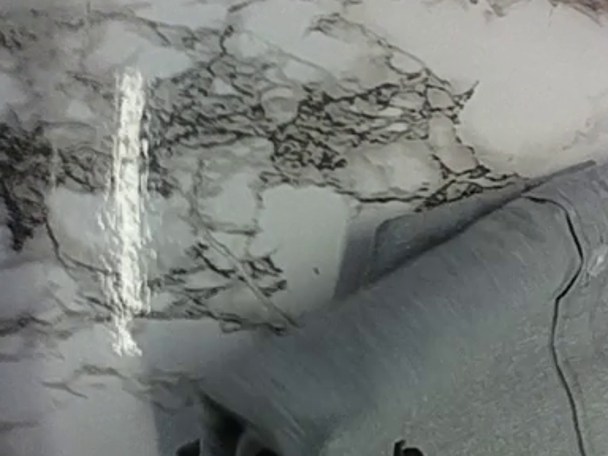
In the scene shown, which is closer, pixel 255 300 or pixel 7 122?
pixel 7 122

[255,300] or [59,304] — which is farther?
[255,300]

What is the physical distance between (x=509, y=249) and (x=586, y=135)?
11.5cm

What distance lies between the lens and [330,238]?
0.16m

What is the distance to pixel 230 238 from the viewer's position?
148mm

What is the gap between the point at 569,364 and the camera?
0.553 ft

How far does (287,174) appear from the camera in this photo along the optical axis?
157 mm

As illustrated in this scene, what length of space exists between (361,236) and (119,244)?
0.07 meters

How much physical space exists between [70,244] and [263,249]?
5.4 cm

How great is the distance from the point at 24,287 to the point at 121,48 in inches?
2.70

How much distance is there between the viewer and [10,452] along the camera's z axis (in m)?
0.12

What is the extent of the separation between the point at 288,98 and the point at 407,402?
3.71 inches

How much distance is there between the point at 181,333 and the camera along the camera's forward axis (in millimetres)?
140

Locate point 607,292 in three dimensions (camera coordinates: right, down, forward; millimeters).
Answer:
(117, 26, 183)

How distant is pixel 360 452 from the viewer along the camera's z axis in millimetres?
131

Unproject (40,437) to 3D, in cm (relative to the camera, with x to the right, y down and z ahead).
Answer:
(-6.9, 5.5, 12.1)

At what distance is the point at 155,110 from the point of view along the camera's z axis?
0.459ft

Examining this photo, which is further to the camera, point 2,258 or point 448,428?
point 448,428

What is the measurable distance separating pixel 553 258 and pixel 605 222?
39 millimetres

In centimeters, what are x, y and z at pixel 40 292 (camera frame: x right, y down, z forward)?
(-6.7, 1.7, 12.4)

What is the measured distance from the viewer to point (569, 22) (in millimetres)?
229
